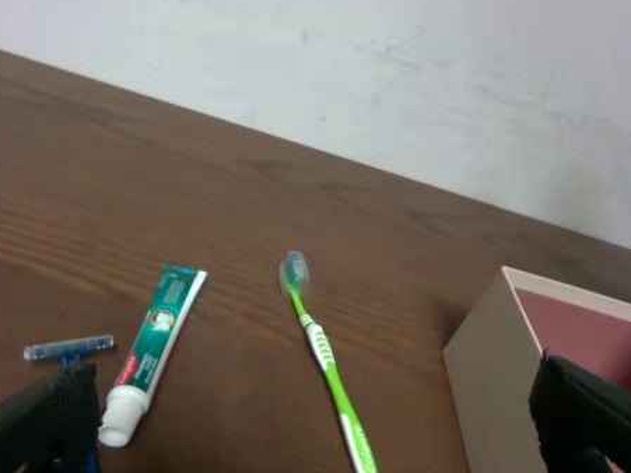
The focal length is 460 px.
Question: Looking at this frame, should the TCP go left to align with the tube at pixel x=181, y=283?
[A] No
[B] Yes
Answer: B

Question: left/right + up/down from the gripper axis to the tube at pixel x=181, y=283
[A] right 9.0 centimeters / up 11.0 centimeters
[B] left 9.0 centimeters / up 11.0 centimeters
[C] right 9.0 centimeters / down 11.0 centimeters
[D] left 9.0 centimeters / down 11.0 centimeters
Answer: D

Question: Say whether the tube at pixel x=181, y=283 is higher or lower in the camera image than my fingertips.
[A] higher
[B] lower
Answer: A

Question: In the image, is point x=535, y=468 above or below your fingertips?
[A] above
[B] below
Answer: B

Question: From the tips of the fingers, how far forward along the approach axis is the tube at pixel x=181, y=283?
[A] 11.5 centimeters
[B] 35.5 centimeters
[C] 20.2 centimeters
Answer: C

